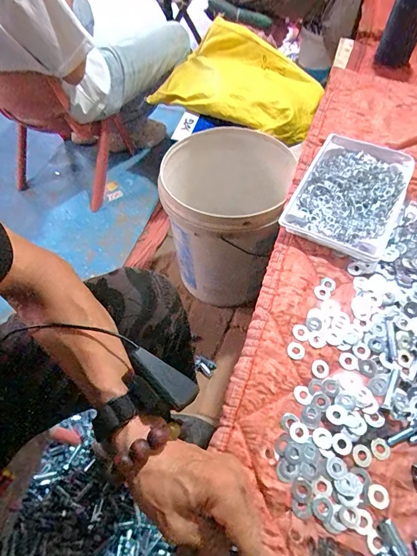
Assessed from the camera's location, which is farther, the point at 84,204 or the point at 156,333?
the point at 84,204

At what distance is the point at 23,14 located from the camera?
25.81 inches

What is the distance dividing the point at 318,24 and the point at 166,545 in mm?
1431

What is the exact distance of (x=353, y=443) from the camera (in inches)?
15.56

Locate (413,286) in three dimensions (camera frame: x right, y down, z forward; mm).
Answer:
(275, 11, 487)

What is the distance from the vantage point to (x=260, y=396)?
42.4 centimetres

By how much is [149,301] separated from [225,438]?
0.580ft

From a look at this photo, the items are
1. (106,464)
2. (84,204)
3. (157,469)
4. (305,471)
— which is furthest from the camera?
(84,204)

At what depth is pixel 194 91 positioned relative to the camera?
38.82 inches

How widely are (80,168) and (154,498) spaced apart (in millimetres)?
1157

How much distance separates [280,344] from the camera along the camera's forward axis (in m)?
0.46

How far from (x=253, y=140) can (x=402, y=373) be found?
0.60 m

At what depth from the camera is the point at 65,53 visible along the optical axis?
743mm

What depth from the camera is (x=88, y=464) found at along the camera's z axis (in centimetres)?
75.0

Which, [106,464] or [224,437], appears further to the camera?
[106,464]

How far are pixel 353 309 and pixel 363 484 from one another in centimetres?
20.8

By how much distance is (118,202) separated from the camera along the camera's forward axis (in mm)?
1175

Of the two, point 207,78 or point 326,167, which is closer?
point 326,167

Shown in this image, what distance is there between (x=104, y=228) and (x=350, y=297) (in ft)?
2.80

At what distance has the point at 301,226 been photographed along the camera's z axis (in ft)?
1.77

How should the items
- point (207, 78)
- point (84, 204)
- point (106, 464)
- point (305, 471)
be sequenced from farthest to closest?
point (84, 204)
point (207, 78)
point (106, 464)
point (305, 471)

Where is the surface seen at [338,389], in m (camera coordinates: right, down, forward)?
(0.154, 0.132, 0.429)

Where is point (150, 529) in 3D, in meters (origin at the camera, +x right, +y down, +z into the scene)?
(-0.109, 0.474, 0.683)
